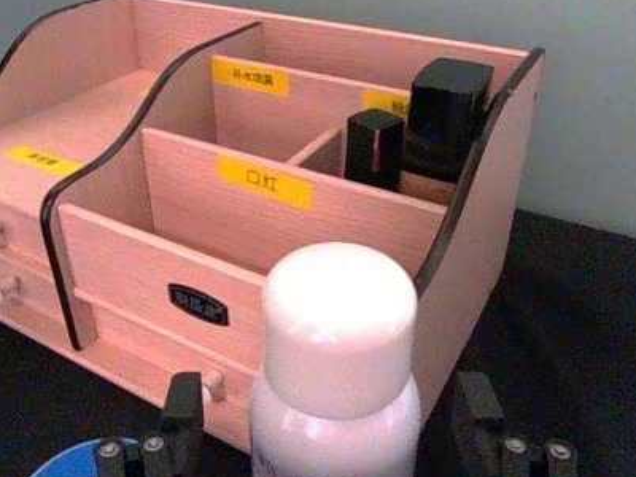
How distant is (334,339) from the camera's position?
12.5 centimetres

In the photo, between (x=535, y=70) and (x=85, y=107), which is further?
(x=85, y=107)

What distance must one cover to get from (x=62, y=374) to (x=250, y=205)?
12.9 centimetres

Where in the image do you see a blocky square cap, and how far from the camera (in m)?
(447, 123), 0.248 m

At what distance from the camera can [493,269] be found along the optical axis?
1.152 ft

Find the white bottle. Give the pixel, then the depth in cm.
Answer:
(334, 369), 12.7 cm

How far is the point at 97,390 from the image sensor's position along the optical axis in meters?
0.306

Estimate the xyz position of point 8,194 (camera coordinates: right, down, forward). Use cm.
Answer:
(-14.9, -2.1, 29.5)

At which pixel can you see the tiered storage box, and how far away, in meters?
[35,116], 0.370 meters

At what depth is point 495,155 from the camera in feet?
0.873

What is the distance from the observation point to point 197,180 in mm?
302

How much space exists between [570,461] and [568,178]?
32.9cm

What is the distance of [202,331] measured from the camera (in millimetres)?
261

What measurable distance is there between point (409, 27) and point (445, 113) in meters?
0.207

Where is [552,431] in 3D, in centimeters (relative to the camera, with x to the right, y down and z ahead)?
(10.5, 8.6, 28.8)

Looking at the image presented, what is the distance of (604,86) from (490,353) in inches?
7.44

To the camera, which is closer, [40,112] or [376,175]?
[376,175]

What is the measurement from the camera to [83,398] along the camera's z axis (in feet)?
0.990

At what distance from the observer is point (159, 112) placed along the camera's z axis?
0.314m

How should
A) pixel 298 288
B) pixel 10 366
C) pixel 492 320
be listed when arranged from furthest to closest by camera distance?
pixel 492 320
pixel 10 366
pixel 298 288
